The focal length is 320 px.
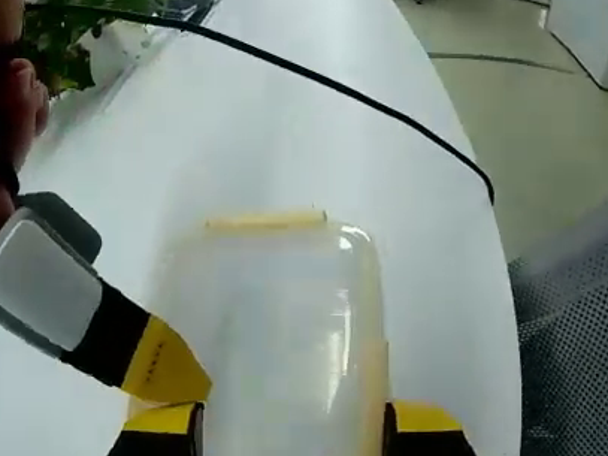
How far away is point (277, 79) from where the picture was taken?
344mm

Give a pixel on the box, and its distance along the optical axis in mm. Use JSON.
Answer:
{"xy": [280, 398], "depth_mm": 177}

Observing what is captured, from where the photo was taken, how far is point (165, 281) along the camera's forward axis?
238mm

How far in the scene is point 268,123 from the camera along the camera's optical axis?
0.30 m

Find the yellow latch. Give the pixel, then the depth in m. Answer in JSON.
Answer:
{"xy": [265, 219], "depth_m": 0.246}

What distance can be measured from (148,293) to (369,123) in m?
0.24

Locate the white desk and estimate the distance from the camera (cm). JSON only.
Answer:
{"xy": [284, 138], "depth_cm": 28.8}

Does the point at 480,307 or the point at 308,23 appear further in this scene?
the point at 308,23

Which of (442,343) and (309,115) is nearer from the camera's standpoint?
(442,343)

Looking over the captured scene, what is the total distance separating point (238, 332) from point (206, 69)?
1.226ft

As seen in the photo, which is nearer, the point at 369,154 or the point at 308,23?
the point at 369,154

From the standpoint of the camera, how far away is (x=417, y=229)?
0.22 m

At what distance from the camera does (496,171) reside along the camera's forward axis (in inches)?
47.57

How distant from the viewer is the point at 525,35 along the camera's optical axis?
1.71 meters

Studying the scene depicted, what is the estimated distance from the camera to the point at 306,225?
23.6 cm

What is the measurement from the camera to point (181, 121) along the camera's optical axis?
344 mm

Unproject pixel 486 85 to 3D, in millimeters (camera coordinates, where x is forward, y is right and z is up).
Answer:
(1482, 1045, 851)

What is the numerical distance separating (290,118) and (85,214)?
0.26 metres

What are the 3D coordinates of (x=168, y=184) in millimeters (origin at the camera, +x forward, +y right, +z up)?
(293, -135, 45)

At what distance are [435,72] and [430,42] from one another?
1951mm
